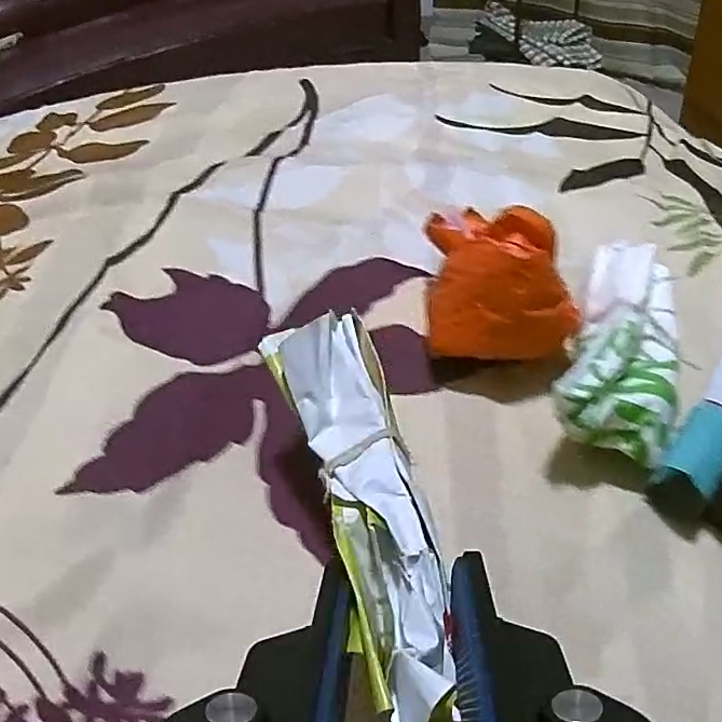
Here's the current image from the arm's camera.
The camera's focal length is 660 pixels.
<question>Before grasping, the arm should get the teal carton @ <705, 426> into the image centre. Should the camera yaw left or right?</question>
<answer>Right.</answer>
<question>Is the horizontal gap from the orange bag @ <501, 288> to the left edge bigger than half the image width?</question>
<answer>Yes.</answer>
